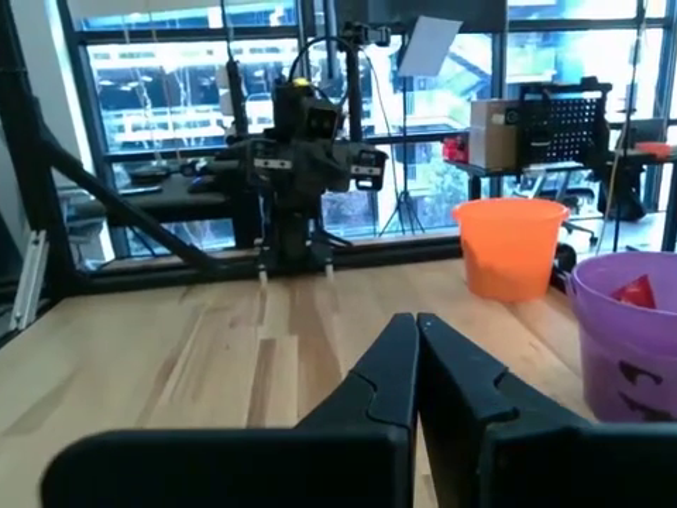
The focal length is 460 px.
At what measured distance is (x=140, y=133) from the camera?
3.58 metres

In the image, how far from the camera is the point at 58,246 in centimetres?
72.5

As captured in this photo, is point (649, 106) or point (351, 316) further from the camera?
point (649, 106)

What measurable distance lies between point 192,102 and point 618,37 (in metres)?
3.41

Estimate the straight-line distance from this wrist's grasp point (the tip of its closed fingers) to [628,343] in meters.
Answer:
0.27

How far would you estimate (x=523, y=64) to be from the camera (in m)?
3.57

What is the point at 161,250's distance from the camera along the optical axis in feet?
2.96

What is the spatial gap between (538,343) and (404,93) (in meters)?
3.34

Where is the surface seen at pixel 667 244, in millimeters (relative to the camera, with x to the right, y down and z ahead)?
(2247, -63, 2925)

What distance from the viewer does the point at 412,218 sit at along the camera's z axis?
12.275ft

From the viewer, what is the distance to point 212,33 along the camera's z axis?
3.39 metres

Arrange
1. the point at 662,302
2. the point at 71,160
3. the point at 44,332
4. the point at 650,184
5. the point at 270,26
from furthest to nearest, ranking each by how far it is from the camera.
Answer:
the point at 650,184 > the point at 270,26 > the point at 71,160 > the point at 44,332 > the point at 662,302

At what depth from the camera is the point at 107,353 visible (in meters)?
0.55

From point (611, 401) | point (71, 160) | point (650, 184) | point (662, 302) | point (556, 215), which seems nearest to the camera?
point (611, 401)

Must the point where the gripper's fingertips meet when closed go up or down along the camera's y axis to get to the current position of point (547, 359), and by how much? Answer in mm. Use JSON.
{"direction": "down", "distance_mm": 89}

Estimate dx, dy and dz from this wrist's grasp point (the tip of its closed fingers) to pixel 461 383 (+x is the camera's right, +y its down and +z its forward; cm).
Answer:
(-0.1, 0.1, -3.9)

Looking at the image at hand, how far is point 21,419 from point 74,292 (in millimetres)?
345

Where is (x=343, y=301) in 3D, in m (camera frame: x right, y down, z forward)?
(0.009, 0.066, 0.645)

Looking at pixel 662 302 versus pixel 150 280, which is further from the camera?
pixel 150 280

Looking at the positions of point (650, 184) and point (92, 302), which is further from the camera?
point (650, 184)

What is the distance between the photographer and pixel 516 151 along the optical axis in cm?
233.8

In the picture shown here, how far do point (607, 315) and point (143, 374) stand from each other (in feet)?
1.46

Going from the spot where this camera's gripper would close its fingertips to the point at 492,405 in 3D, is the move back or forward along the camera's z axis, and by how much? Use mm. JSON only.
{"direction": "back", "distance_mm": 46}

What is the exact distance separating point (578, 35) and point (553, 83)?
1635 mm

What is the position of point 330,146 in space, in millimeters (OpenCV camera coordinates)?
(-8, -137, 583)

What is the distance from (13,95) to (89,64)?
3270 mm

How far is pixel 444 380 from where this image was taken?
2.97 inches
